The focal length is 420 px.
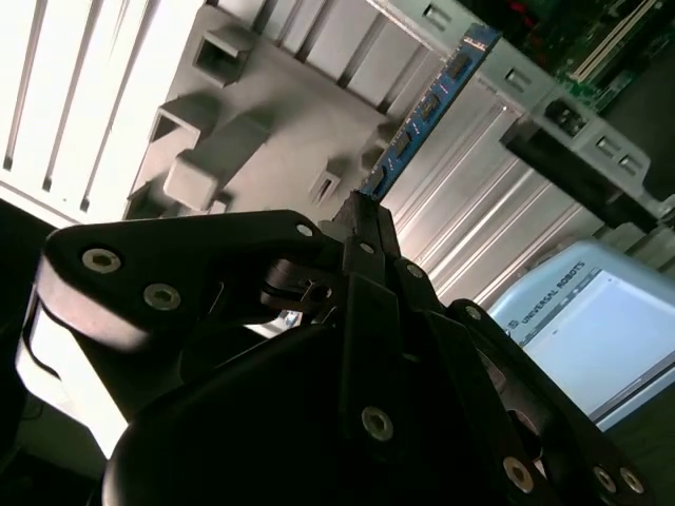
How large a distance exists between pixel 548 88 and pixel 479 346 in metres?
0.13

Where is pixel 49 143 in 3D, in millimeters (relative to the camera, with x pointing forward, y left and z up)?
(396, 275, 101)

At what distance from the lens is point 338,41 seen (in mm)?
330

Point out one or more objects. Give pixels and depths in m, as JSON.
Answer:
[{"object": "memory stick", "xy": [430, 102], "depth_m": 0.157}]

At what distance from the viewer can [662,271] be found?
0.41m

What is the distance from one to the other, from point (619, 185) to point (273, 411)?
0.663 ft

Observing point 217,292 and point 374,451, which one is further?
point 217,292

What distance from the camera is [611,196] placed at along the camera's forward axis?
22.1cm

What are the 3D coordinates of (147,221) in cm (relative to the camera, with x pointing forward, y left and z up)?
(8.9, 4.0, 0.6)

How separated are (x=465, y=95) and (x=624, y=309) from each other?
0.26 m

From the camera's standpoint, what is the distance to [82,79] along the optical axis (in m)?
0.36

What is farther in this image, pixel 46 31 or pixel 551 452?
pixel 46 31

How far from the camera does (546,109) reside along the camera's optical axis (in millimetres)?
183

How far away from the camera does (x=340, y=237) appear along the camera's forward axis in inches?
5.17

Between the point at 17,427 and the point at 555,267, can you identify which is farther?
the point at 17,427

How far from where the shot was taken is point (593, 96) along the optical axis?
1.046ft

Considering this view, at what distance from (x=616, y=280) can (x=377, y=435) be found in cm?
40.2

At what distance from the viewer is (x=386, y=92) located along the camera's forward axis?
346 millimetres
